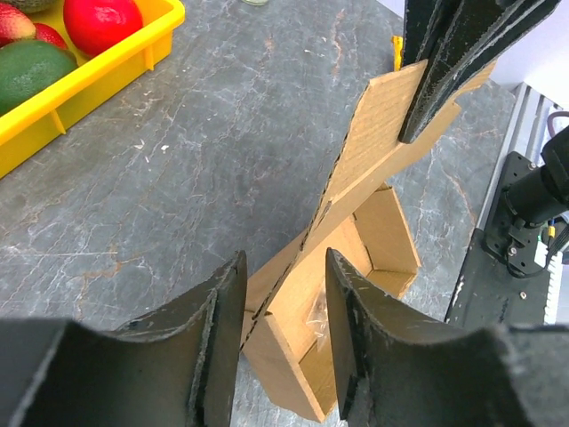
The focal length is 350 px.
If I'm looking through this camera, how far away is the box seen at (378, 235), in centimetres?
34.7
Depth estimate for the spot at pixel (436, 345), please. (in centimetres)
4.3
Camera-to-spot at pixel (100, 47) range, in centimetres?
35.3
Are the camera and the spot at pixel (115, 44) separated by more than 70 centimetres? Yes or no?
no
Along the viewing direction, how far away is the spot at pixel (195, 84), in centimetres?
41.8
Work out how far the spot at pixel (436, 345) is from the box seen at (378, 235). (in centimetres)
31.1
